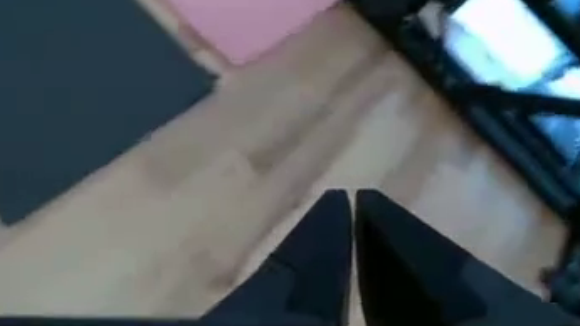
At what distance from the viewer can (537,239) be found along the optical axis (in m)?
0.689

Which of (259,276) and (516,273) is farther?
(516,273)

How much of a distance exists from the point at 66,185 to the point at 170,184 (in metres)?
0.083

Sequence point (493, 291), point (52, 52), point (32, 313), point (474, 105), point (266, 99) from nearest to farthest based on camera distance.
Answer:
point (493, 291)
point (32, 313)
point (52, 52)
point (266, 99)
point (474, 105)

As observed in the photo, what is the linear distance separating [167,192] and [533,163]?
50.9cm

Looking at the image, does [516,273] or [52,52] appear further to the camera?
[516,273]

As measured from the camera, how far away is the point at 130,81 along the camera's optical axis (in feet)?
1.583

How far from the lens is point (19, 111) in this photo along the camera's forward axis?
416 millimetres

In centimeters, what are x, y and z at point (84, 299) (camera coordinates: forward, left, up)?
(37.9, 14.1, -9.3)

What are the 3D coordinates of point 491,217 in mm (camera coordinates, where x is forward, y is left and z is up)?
(662, -244, -65)

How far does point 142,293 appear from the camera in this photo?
401 mm

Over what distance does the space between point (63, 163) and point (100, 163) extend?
0.028m

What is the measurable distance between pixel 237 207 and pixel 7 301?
0.192 meters

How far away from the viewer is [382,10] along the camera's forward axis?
0.312 meters

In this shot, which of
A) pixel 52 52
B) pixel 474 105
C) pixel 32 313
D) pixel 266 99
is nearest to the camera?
pixel 32 313

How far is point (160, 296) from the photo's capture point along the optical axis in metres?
0.408

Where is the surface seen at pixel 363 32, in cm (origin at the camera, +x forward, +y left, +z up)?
(71.3, -9.8, 17.3)

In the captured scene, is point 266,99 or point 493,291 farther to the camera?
point 266,99

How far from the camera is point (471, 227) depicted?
0.632 meters

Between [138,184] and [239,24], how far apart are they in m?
0.238

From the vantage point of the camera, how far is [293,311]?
0.205 ft

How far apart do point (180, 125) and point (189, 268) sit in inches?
5.16

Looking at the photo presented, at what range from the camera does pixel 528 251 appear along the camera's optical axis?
0.669 meters
